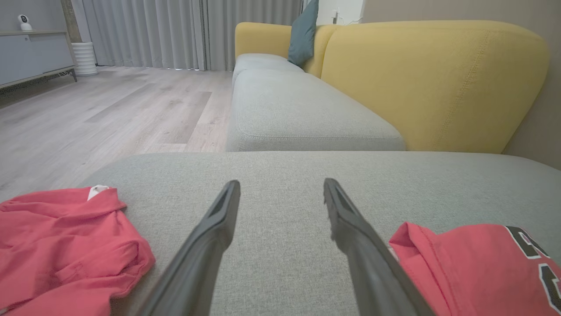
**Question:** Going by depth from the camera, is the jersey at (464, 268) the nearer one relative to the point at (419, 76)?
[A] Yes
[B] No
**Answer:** A

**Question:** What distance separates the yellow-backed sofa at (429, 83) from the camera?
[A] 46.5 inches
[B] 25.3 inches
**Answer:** B

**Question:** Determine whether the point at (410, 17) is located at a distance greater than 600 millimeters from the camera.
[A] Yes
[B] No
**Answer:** A

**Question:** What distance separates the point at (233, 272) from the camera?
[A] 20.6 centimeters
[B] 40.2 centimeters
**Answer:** A

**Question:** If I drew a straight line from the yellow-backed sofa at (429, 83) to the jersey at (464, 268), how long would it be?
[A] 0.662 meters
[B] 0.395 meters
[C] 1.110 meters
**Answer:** A

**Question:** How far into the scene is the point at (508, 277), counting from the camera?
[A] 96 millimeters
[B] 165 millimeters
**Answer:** B

